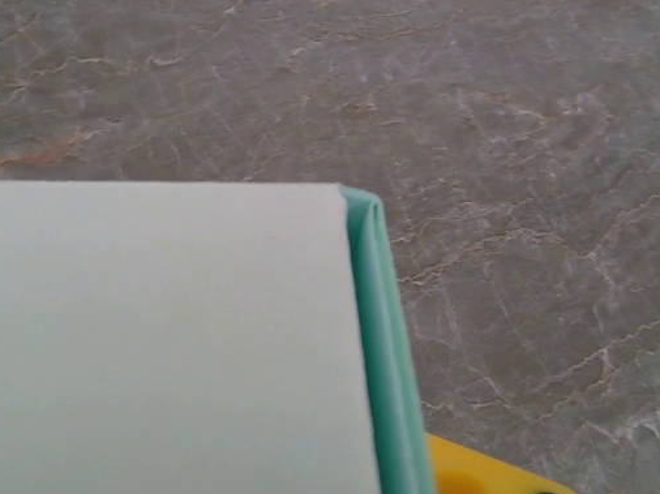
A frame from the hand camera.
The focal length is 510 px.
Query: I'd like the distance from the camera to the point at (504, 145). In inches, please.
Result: The point at (504, 145) sits about 9.7 inches away.
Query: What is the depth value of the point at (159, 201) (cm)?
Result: 7.1 centimetres.
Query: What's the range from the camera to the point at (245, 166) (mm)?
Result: Roughly 220 millimetres from the viewpoint.
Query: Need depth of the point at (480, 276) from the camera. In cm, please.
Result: 22.2 centimetres, roughly.
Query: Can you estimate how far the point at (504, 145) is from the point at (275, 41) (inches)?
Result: 4.8 inches or so.
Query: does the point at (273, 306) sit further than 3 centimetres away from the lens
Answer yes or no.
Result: yes
